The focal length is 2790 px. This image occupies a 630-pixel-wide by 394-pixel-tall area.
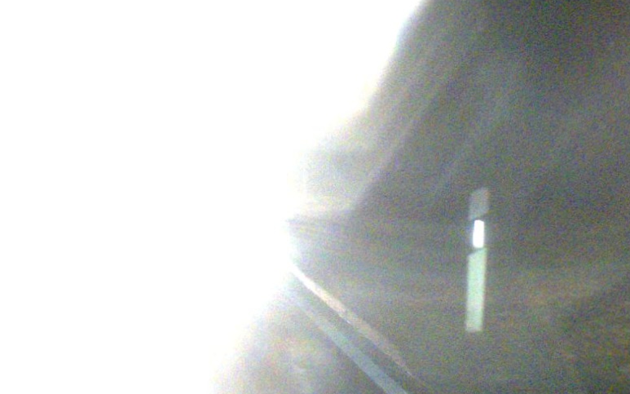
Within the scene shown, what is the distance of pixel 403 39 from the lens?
49.8 meters

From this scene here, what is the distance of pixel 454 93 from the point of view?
49.7 meters

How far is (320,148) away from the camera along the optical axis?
1964 inches

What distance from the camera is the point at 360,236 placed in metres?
40.5

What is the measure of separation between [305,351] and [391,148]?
3.94m

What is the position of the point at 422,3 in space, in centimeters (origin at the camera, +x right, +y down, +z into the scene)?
(191, -342, 4975)

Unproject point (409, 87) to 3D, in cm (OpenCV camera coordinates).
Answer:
(169, -194, 4983)

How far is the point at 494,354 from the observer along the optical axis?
732 inches

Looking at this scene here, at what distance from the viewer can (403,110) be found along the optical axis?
164 ft

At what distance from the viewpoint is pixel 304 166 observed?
49.9 meters

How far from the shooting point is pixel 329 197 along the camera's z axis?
49.8 m

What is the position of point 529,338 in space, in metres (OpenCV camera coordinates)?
(1.53, 1.00, 19.89)

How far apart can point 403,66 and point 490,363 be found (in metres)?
31.4

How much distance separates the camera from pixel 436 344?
20065mm

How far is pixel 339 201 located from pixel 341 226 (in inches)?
323

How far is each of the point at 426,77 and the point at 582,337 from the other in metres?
30.8
